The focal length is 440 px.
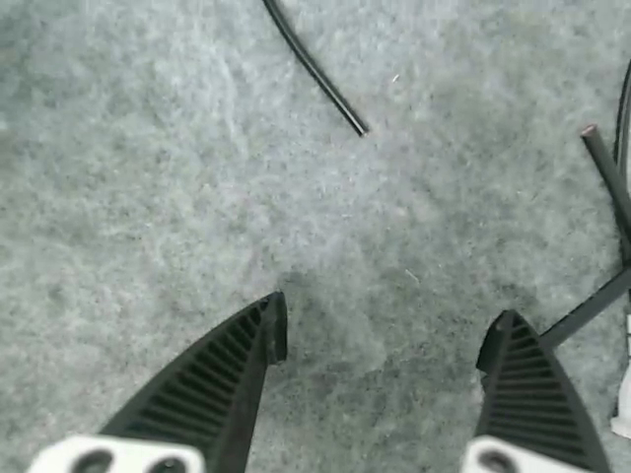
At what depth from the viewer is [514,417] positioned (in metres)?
0.085

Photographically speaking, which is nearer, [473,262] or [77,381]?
[77,381]

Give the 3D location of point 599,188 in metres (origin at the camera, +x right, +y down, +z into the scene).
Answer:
(0.095, -0.017, 0.155)

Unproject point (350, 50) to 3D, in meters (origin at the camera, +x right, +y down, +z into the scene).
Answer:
(0.008, -0.060, 0.143)

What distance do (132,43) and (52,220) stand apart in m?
0.056

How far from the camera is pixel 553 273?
15.0 centimetres

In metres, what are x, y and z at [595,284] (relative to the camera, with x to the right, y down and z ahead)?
(0.092, 0.016, 0.152)

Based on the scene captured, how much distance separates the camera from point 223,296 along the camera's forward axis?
0.434ft

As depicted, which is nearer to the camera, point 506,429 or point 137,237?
point 506,429

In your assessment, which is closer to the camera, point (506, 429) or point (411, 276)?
point (506, 429)

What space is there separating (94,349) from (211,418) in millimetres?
61

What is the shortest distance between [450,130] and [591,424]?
9.6 centimetres

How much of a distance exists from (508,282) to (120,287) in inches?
4.74

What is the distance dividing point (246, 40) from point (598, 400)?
164mm

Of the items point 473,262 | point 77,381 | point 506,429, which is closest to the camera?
point 506,429

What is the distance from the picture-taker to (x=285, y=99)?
138mm

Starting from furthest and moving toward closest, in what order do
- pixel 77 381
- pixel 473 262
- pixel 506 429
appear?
pixel 473 262 > pixel 77 381 > pixel 506 429

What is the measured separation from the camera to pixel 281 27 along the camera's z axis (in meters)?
0.137

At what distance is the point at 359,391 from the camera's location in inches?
5.39

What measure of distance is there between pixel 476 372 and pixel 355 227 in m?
0.061

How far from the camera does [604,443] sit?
14.8 centimetres

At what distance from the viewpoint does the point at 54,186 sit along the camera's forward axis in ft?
0.415

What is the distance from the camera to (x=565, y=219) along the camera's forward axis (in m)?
0.152
